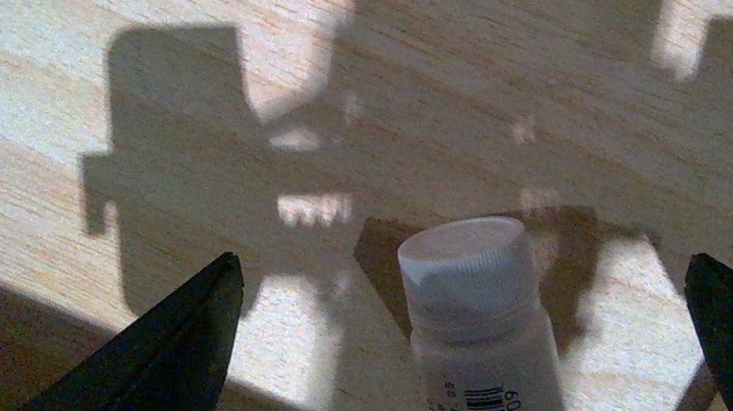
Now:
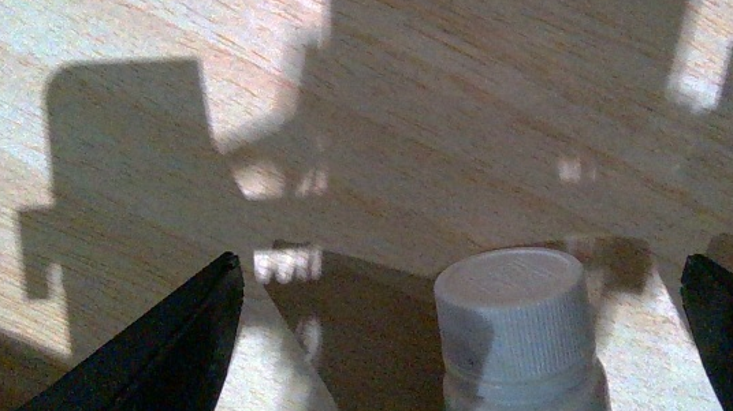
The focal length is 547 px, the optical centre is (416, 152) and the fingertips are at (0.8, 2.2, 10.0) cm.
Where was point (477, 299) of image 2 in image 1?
[428, 256]
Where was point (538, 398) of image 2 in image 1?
[482, 337]
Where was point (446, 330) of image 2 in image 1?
[407, 284]
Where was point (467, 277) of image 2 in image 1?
[425, 241]
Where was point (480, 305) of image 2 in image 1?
[428, 260]
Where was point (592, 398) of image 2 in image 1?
[532, 340]
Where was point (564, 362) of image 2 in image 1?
[503, 307]
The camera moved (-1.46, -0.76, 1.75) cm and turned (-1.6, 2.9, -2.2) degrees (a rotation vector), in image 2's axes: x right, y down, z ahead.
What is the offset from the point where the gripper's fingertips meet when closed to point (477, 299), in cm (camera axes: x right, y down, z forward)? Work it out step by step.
Match in image 1: (428, 256)
Lens distortion: small
Corrected for the turn = (428, 256) rotated by (1.6, -2.9, 2.2) degrees = (397, 240)
Disparity in x = 397 − 477 = -80 px
Pixels from centre = 397 − 416 = -19 px
Depth = (focal length × move right − pixels from centre × move ahead) ÷ disparity = (547 × (-1.46) − (-19) × 1.75) ÷ (-80) = (-798.62 − (-33.25)) ÷ (-80) = -765.37 ÷ (-80) = 9.6 cm
Right of the camera = (x − centre x) × depth ÷ focal length = (477 − 416) × 9.6 ÷ 547 = 1.1 cm
Down from the camera = (y − centre y) × depth ÷ focal length = (299 − 152) × 9.6 ÷ 547 = 2.6 cm
From the fingertips = (right, down, depth) − fingertips = (1.1, 2.6, 9.6) − (0.8, 2.2, 10.0) = (0.3, 0.4, -0.4) cm
Between the fingers? yes
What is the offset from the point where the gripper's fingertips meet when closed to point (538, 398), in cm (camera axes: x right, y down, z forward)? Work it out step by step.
Match in image 1: (482, 337)
Lens distortion: small
Corrected for the turn = (482, 337) rotated by (1.6, -2.9, 2.2) degrees = (447, 321)
Disparity in x = 447 − 538 = -91 px
Pixels from centre = 447 − 416 = 31 px
Depth = (focal length × move right − pixels from centre × move ahead) ÷ disparity = (547 × (-1.46) − 31 × 1.75) ÷ (-91) = (-798.62 − 54.25) ÷ (-91) = -852.87 ÷ (-91) = 9.4 cm
Right of the camera = (x − centre x) × depth ÷ focal length = (538 − 416) × 9.4 ÷ 547 = 2.1 cm
Down from the camera = (y − centre y) × depth ÷ focal length = (398 − 152) × 9.4 ÷ 547 = 4.2 cm
From the fingertips = (right, down, depth) − fingertips = (2.1, 4.2, 9.4) − (0.8, 2.2, 10.0) = (1.3, 2.0, -0.6) cm
Between the fingers? maybe
